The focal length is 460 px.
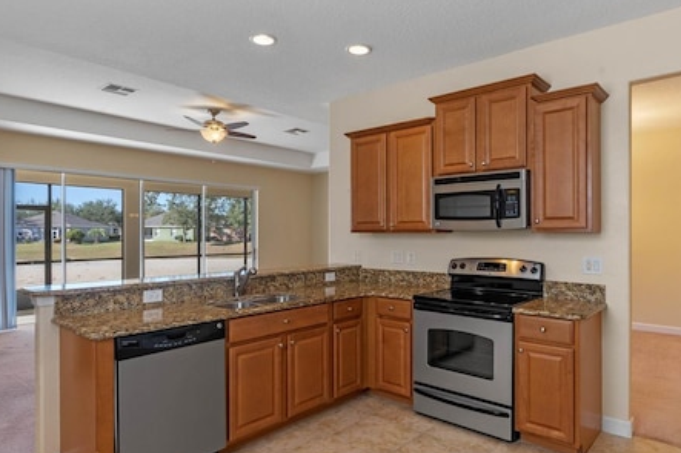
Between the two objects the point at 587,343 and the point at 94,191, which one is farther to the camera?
the point at 94,191

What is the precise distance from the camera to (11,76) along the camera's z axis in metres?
4.65

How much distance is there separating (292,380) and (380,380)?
0.85 meters

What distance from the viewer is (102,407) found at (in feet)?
7.29

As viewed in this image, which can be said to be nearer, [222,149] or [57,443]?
[57,443]

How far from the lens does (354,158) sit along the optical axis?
4247 millimetres

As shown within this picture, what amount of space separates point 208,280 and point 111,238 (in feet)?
16.0

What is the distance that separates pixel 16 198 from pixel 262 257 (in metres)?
4.39

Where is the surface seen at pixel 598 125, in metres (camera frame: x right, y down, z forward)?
(1.76, -0.69, 3.09)

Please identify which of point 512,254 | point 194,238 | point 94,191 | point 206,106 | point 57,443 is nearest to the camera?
point 57,443

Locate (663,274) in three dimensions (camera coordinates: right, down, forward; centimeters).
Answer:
(430, 64, 599)

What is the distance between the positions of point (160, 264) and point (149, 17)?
19.0ft

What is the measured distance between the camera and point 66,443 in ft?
8.34

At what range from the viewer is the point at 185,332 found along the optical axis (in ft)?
8.33

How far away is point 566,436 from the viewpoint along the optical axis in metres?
2.68

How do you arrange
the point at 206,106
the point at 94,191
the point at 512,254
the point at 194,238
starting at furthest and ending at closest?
the point at 194,238
the point at 94,191
the point at 206,106
the point at 512,254

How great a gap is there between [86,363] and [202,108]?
4201 mm

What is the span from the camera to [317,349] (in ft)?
10.9

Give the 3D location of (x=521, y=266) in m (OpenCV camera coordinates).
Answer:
(1.37, 0.30, 3.42)

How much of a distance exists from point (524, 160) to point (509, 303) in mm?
994

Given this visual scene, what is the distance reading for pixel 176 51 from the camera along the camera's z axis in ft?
11.5

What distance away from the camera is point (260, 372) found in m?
2.93

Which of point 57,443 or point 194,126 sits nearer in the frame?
point 57,443
